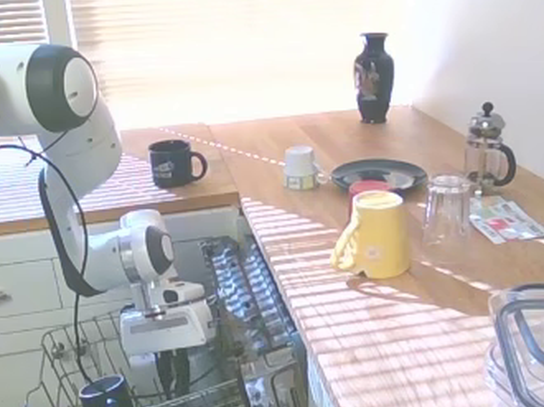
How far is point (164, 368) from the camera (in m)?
1.171
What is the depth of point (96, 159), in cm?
90.1
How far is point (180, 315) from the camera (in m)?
1.134
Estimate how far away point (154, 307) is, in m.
1.137
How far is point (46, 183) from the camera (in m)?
0.947
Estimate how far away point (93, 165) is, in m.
0.906
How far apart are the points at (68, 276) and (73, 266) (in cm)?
1.9
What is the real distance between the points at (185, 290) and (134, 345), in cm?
16.9
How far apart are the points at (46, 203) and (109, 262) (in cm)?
14.8
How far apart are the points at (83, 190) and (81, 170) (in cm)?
4.2
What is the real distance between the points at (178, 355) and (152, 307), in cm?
9.8
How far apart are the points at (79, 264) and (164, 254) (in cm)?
13.5
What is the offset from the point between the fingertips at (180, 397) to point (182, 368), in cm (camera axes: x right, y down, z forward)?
0.5, -5.6, -1.2
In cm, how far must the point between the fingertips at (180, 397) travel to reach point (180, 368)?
6.0
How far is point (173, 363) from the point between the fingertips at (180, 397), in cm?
6.7
